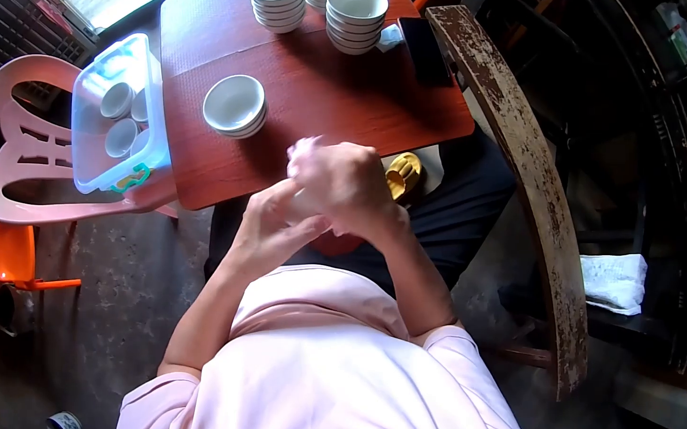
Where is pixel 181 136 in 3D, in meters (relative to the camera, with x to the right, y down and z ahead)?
(-0.304, -0.151, 0.476)

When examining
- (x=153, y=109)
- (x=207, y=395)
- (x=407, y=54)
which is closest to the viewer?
(x=207, y=395)

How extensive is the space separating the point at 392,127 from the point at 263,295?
0.360 metres

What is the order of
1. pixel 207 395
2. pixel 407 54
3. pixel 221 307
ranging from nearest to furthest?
1. pixel 207 395
2. pixel 221 307
3. pixel 407 54

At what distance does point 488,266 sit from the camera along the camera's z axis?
112.6 cm

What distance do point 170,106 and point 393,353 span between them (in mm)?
575

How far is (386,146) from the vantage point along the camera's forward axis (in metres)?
0.502

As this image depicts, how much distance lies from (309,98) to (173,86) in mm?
289

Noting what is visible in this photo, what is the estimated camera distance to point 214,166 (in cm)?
47.9

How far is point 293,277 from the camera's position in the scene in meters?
0.426

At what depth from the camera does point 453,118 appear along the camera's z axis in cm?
52.1

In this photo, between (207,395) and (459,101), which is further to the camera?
(459,101)

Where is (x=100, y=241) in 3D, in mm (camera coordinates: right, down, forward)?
(-1070, 124, 955)

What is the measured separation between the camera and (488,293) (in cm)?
110.2

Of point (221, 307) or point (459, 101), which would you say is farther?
point (459, 101)

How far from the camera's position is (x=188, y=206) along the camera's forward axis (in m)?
0.472

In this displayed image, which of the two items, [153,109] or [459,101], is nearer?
[153,109]

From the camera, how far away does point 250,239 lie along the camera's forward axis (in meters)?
0.272

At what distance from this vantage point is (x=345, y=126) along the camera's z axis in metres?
0.500

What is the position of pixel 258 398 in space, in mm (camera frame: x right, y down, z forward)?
(-69, 162, 209)

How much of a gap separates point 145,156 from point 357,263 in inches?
17.10

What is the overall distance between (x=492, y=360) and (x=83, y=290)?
1869 millimetres

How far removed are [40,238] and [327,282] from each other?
1.654 meters
